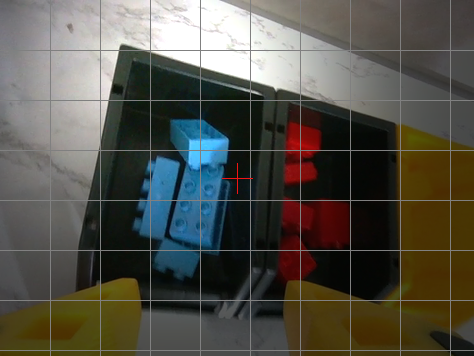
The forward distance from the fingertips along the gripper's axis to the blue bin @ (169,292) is 10.0 cm.
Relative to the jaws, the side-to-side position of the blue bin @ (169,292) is 3.2 cm left.
